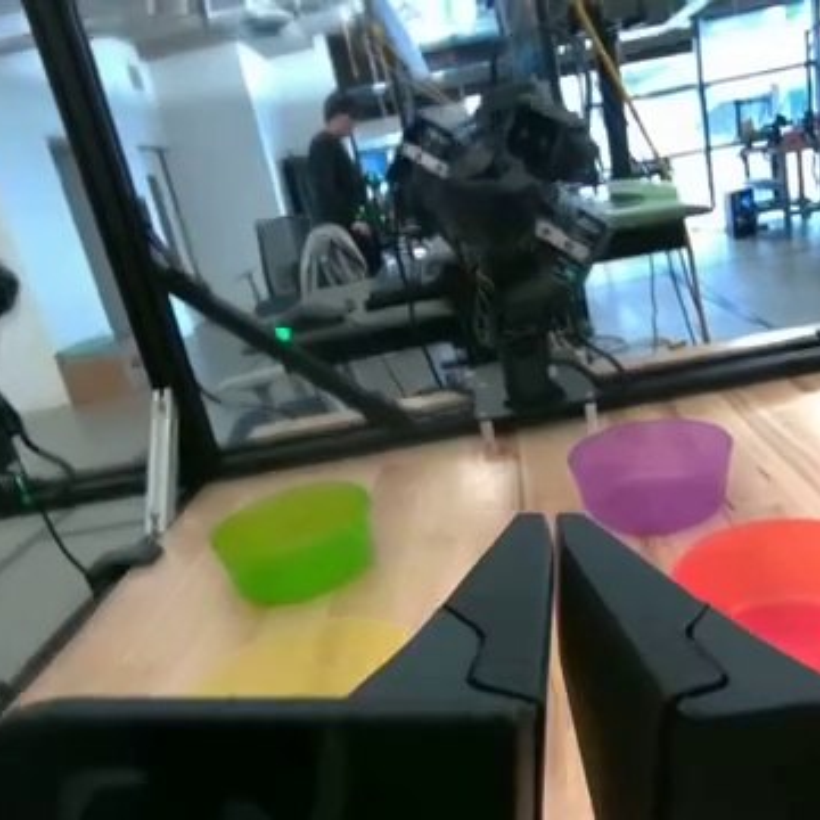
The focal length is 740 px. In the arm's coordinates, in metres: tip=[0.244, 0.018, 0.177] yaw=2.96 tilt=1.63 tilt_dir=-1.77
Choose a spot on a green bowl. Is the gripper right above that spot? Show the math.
Green bowl: pixel (290, 572)
Where the gripper would land: below the picture
Gap right in the picture ≈ -0.180 m
Gap up in the picture ≈ 0.351 m
Picture right, in the arm's axes = (cos(yaw), sin(yaw)) = (cos(2.96), sin(2.96)) = (-0.984, 0.181)
Picture up, in the arm's axes = (-sin(yaw), cos(yaw)) = (-0.181, -0.984)
Move = gap right × picture right + gap up × picture up = -0.180 × (-0.984, 0.181) + 0.351 × (-0.181, -0.984) = (0.114, -0.378) m
New position = tip + move = (0.244, 0.018) + (0.114, -0.378) = (0.358, -0.360) m
Distance to move = √(0.114² + (-0.378)²) = 0.395 m
Lined up (within 0.02 m)? 0.395 ≥ 0.02, so no
